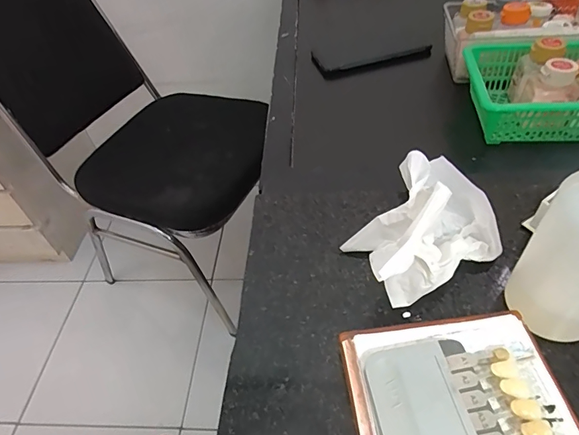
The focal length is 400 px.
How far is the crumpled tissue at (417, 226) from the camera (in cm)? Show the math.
Edge pixels: (375, 278), (476, 186)
True span ≈ 8.7 cm
Span in pixels = √((476 − 375)² + (278 − 186)²) = 137 px
Distance = focal length × true span ÷ span in pixels = 400 × 8.7 ÷ 137 = 25.4 cm
